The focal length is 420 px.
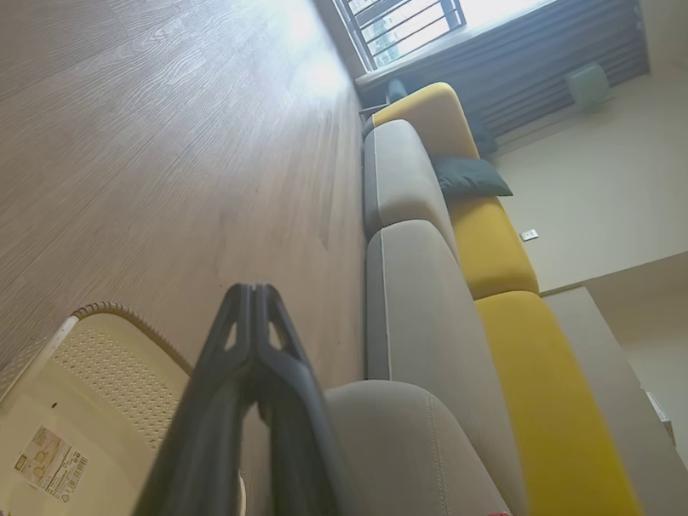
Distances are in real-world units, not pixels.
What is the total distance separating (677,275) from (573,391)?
1.176m

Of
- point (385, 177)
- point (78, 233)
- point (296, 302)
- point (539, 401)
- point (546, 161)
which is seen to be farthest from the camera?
point (546, 161)

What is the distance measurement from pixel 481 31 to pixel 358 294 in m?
2.683

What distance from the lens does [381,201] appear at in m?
2.101

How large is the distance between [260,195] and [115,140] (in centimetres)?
51.2

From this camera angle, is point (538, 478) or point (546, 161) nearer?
point (538, 478)

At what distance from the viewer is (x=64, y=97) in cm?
61.5

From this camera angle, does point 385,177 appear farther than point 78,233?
Yes

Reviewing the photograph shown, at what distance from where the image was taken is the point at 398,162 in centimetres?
234.0

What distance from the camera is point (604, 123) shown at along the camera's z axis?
10.972 ft

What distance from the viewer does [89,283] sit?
55.5 cm

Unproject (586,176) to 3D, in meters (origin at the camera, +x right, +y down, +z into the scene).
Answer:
(1.552, -0.534, 3.002)

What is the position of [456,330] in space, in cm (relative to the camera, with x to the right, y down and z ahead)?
(34.5, 23.1, 141.2)

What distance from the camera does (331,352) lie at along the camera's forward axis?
4.110 feet

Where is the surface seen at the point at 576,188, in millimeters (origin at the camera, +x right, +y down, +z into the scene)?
(1470, -449, 2957)

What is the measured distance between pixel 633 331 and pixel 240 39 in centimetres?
240.4

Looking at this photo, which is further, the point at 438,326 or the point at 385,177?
the point at 385,177

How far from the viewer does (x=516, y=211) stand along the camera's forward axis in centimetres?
304.1

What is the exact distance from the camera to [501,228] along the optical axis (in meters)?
2.457

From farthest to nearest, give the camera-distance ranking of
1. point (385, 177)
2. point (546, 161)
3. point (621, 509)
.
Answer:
1. point (546, 161)
2. point (385, 177)
3. point (621, 509)

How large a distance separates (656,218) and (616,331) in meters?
0.659

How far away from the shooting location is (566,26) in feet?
10.844

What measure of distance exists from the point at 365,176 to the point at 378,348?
1.235 meters
